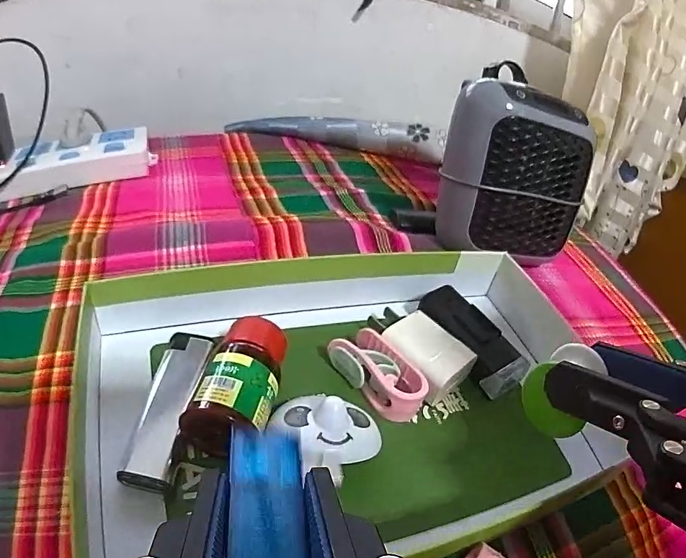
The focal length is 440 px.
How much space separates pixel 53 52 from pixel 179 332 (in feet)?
1.562

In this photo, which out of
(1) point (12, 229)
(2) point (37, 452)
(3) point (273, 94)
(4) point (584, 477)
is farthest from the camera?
(3) point (273, 94)

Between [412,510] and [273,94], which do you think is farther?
[273,94]

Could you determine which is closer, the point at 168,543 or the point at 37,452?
the point at 168,543

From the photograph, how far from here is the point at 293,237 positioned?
294 millimetres

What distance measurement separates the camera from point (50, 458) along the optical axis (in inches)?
5.57

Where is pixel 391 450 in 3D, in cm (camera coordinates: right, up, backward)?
(2.2, -7.1, -17.9)

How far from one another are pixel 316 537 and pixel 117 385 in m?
0.134

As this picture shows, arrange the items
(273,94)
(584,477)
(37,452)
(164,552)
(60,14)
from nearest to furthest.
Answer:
1. (164,552)
2. (37,452)
3. (584,477)
4. (60,14)
5. (273,94)

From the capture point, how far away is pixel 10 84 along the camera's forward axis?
41.1 centimetres

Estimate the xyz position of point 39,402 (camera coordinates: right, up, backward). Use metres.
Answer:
(-0.136, -0.051, -0.160)

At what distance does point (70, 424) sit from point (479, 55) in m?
0.756

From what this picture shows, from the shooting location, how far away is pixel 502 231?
29.8cm

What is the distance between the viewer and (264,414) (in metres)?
0.156

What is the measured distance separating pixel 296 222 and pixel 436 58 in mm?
494

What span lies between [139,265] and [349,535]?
22.0 cm

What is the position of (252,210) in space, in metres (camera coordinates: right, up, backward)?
(-0.066, 0.052, -0.327)

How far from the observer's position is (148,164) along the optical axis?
0.376 meters

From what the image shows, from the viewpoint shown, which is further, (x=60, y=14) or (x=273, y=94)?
(x=273, y=94)

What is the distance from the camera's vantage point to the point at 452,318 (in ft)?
0.755

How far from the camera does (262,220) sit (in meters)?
0.303

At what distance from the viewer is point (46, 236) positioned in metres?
0.263

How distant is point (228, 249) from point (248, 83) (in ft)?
1.260
